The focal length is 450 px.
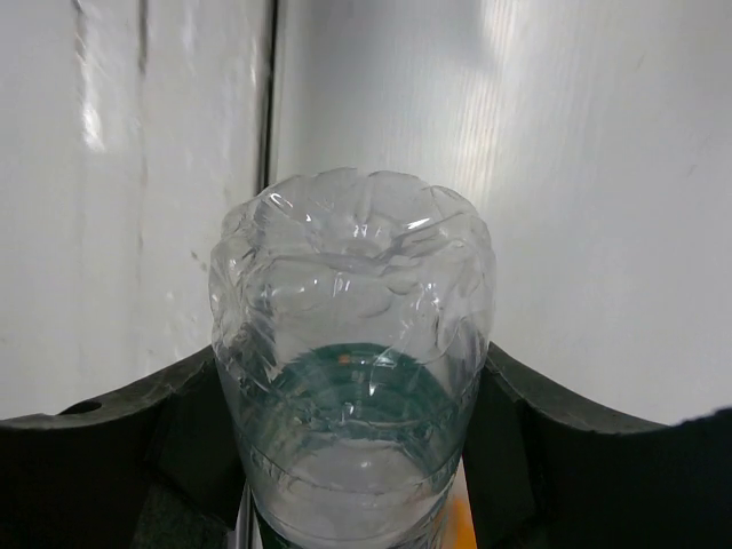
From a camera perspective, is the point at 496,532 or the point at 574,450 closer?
the point at 574,450

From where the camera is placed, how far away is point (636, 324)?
12.10 inches

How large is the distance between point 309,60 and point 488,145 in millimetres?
140

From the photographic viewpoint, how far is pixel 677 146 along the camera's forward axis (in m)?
0.29

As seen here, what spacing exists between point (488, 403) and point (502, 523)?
23 mm

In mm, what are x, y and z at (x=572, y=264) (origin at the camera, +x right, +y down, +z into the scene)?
(135, -4, 308)

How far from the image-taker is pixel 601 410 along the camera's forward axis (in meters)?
0.07

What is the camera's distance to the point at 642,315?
306 millimetres

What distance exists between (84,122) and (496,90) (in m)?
0.31

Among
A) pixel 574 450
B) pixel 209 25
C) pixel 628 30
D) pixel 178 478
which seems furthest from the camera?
pixel 209 25

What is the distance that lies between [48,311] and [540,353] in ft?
1.28

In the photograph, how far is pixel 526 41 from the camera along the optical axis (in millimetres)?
296

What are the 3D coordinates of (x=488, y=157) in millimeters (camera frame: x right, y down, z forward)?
(77, -78, 308)

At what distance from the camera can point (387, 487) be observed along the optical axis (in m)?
0.10

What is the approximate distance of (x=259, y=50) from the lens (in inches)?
12.44

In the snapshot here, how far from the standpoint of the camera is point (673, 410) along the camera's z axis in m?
0.31

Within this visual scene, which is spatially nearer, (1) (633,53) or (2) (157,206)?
(1) (633,53)
